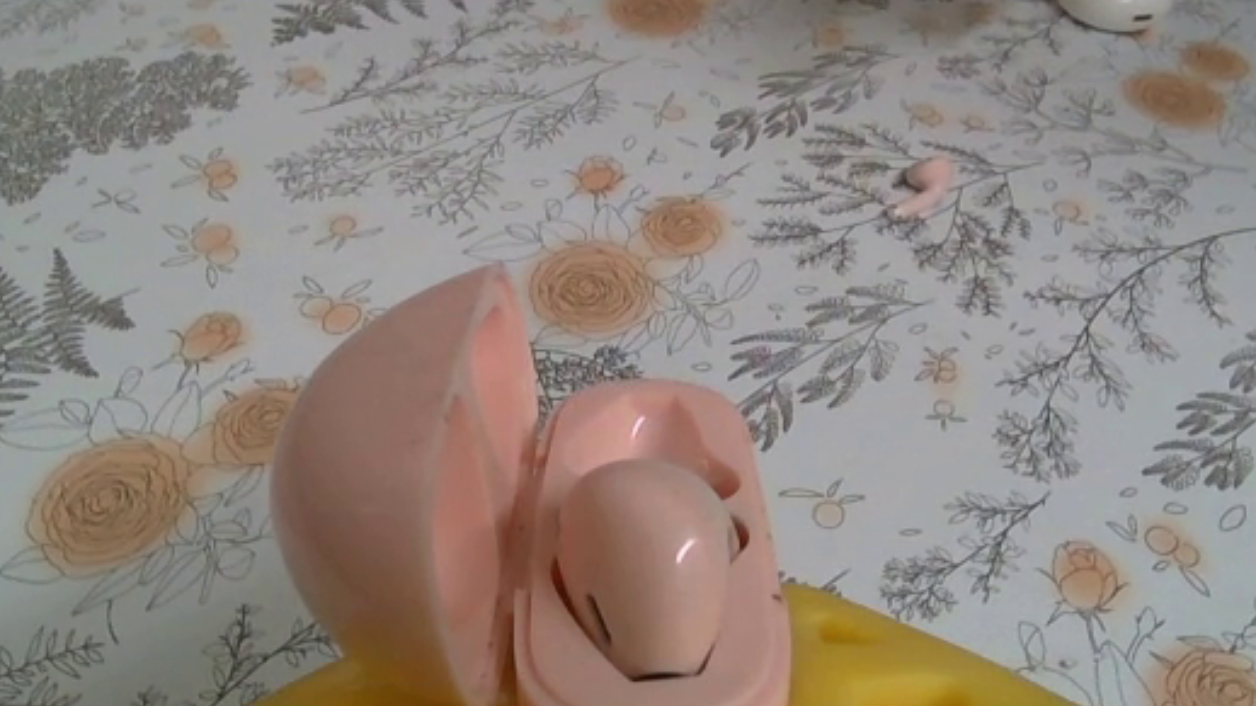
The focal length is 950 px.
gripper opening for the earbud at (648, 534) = 0.013 m.
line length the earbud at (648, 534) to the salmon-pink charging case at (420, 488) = 0.016 m.
